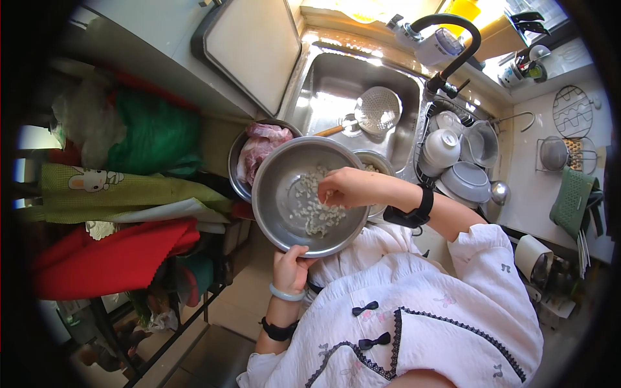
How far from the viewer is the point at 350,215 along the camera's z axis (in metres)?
0.43

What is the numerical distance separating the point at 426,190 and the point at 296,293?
11.08 inches

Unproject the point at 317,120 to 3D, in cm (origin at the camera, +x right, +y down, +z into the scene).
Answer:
(-0.1, -26.9, 72.7)

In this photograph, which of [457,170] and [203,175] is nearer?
[457,170]

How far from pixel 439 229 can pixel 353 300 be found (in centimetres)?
18.3

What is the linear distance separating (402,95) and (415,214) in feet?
1.65

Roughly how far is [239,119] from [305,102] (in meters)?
0.26

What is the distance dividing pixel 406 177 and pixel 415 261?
315mm

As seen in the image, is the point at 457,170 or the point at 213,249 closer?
the point at 457,170

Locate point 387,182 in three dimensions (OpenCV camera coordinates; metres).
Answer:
(0.106, -0.012, 0.293)

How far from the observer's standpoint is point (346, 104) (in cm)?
71.7

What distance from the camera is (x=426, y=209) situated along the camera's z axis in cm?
27.6

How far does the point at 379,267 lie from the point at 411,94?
556 mm

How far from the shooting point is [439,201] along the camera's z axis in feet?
0.89

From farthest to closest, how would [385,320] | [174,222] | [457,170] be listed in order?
[457,170] > [174,222] > [385,320]

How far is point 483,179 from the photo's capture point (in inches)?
17.18

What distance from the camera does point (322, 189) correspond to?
1.166ft

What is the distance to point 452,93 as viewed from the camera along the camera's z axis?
45.8cm

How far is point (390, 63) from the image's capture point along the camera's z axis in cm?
51.1

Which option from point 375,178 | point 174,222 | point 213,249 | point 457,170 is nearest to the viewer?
point 375,178

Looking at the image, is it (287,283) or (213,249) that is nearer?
(287,283)

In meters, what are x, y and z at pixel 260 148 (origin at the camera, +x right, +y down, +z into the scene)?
(-0.149, -0.110, 0.490)

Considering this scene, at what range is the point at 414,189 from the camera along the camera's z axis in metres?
0.28
